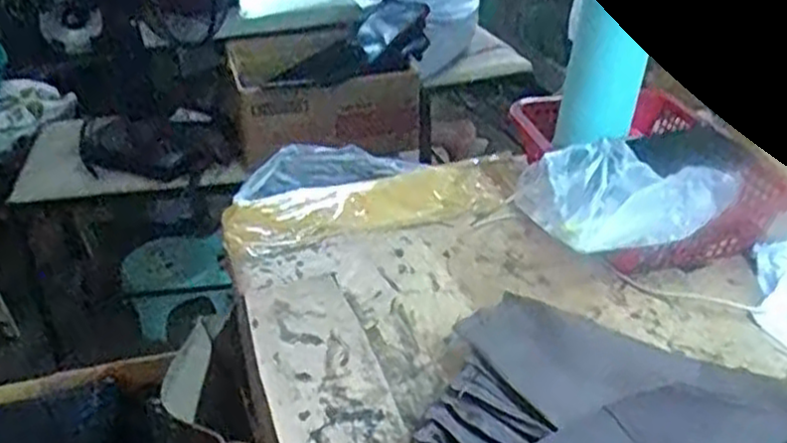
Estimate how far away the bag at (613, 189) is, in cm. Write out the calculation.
Edges: (516, 205), (737, 179)
True size: about 18.7 cm
Size in the image = sqrt((737 - 516)^2 + (205 - 179)^2) = 223 px
Focal length: about 770 px
Depth = focal length * true size / size in the image = 770 * 18.7 / 223 = 64.6 cm
